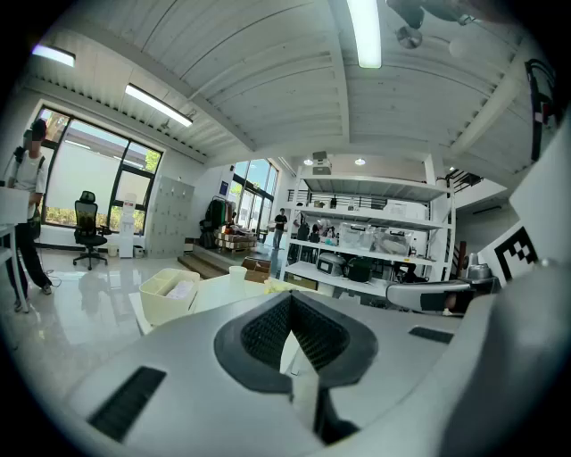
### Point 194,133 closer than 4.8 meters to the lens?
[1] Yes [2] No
[1]

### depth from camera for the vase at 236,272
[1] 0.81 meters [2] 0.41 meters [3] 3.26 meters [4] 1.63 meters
[2]

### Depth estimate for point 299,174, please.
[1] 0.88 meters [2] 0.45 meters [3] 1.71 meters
[3]

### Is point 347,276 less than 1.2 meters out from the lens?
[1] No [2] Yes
[1]

